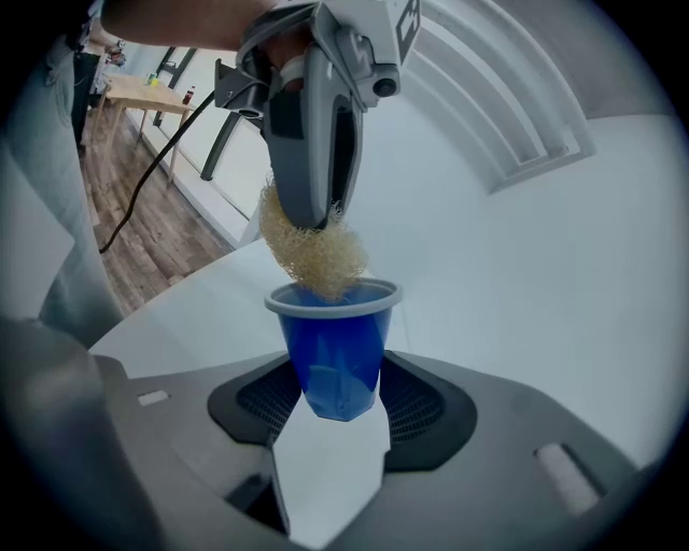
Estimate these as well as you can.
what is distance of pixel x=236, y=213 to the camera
129.1 cm
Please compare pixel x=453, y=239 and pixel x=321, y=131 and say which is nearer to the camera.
pixel x=321, y=131
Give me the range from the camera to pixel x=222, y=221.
114.8 cm
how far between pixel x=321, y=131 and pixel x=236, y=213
162.7 cm
